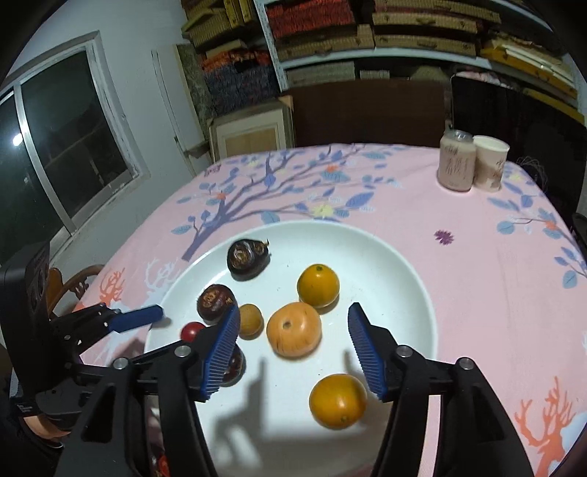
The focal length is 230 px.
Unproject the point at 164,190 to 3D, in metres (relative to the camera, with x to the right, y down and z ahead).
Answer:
(-0.846, -0.384, 1.254)

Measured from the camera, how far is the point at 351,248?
22.6 cm

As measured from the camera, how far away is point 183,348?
7.3 centimetres

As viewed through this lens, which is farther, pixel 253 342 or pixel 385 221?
pixel 385 221

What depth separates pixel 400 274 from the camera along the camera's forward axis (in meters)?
0.181

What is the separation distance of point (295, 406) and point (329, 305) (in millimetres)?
96

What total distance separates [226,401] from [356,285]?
0.523 feet

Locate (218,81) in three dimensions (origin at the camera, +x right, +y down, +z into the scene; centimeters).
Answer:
(-54.1, -119.8, 120.5)

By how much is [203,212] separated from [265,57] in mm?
1388

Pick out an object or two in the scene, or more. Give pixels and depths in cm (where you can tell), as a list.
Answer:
- paper cup [490, 161]
- pale orange fruit [294, 329]: 16.0 cm
- red tomato [191, 330]
- can [455, 161]: 26.4 cm
- white plate [403, 264]: 18.0 cm

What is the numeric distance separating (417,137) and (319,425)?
124.0 cm

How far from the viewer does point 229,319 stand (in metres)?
0.101

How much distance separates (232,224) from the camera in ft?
1.152

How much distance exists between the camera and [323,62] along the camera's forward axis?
0.904 meters

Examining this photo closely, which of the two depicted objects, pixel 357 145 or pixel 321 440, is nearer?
pixel 321 440

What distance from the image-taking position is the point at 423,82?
2.416 ft

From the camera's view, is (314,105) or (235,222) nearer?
(235,222)

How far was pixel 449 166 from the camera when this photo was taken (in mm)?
278
